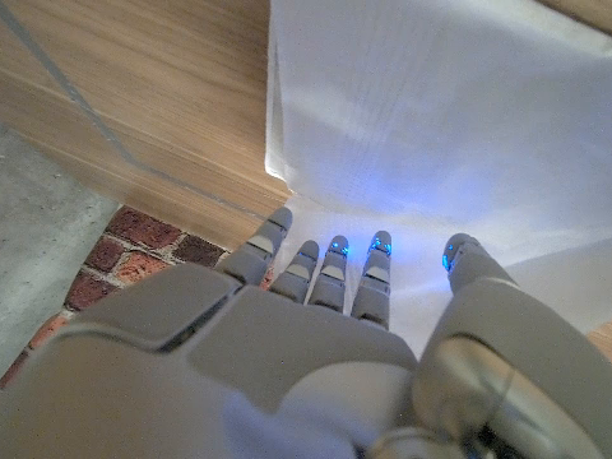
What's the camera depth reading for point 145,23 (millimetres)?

approx. 181 mm

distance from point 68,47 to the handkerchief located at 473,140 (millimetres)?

approx. 285 mm

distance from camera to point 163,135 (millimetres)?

approx. 295 mm

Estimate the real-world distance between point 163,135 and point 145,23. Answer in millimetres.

approx. 124 mm

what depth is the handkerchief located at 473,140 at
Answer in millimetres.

approx. 128 mm

